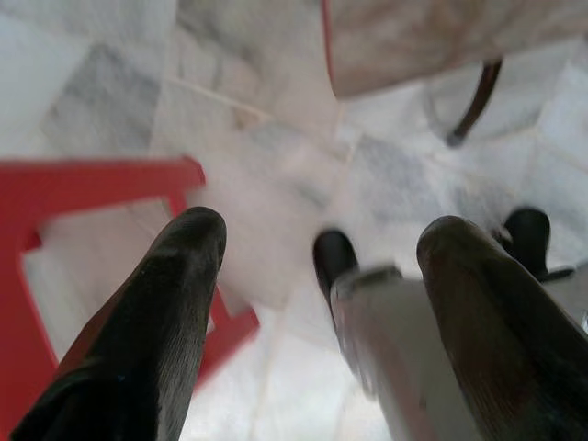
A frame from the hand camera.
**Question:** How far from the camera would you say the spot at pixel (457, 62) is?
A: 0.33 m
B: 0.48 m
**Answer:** A

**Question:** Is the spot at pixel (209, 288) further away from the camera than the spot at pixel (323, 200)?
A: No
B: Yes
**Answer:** A

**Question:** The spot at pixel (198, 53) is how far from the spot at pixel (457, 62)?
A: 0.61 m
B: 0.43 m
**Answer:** B

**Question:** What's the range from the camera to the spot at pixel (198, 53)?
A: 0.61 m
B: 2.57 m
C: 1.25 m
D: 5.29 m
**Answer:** A

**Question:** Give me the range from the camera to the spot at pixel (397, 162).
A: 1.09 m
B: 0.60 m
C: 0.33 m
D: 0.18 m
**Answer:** B

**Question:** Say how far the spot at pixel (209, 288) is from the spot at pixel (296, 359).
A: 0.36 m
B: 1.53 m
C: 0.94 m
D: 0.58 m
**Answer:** D

